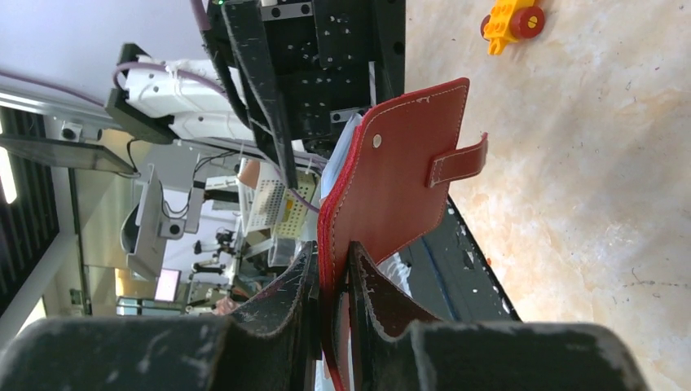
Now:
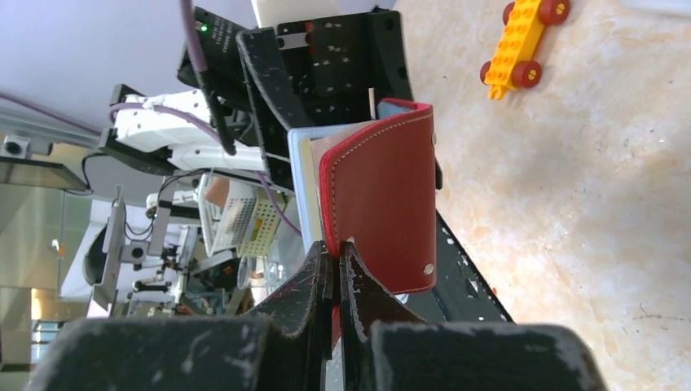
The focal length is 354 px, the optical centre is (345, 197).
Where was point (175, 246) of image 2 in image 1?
[231, 232]
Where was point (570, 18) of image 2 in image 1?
out of view
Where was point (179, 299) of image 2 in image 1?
[233, 281]
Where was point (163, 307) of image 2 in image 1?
[220, 288]
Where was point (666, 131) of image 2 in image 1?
[674, 66]
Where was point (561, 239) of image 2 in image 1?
[555, 201]
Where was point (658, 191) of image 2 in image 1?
[660, 138]
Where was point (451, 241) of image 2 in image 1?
[451, 211]
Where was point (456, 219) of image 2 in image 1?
[457, 188]
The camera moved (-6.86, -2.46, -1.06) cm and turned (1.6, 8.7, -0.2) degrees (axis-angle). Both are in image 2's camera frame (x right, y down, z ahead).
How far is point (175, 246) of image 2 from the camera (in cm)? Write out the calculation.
Same point in image 1: (231, 232)
Lens distortion: small
With the camera's turn undone = (231, 232) rotated by (-1.6, -8.7, 0.2) degrees = (167, 244)
Parallax in x = 167 − 175 = -8 px, too small to triangulate
Estimated depth ≈ 337.2 cm
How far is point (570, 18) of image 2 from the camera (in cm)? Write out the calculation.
Same point in image 1: out of view, so can't triangulate
Estimated depth ≈ 34.0 cm
